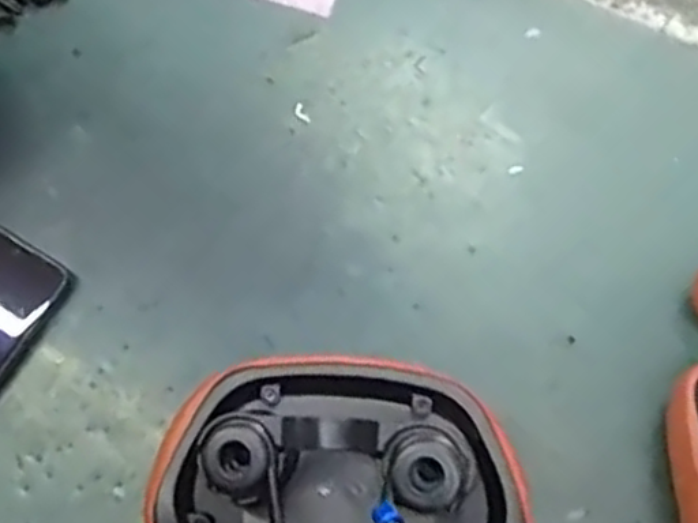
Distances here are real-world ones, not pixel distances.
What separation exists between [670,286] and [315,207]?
0.223 meters

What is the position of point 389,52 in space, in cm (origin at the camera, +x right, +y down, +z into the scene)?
(2.7, -14.1, 59.0)

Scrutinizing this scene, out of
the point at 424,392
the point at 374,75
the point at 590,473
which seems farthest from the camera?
the point at 374,75

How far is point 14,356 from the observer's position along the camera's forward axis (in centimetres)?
51.9

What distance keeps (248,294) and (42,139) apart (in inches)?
6.89

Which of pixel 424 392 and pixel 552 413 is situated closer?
pixel 424 392

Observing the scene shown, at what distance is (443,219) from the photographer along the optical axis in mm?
559

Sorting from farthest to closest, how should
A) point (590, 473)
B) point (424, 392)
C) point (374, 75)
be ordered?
point (374, 75)
point (590, 473)
point (424, 392)

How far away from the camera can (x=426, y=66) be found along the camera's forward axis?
589 millimetres

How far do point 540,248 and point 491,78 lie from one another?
0.398 feet

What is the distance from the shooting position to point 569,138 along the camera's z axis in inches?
23.20

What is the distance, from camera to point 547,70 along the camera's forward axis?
59.7 centimetres

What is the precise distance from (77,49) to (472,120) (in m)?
0.272

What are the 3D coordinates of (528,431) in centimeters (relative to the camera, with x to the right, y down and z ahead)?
(10.4, 9.9, 52.2)

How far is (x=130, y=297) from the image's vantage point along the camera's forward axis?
21.13 inches

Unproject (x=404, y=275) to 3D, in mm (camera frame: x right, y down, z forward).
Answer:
(33, 9, 545)

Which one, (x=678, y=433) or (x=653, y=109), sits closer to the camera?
(x=678, y=433)

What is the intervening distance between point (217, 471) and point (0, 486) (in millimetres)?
167

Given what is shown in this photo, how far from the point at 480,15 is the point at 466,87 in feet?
0.188

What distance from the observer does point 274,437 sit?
41.6 cm

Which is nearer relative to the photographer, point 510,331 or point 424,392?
point 424,392

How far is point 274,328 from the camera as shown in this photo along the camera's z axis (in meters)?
0.529

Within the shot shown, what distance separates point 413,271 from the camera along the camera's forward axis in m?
0.547
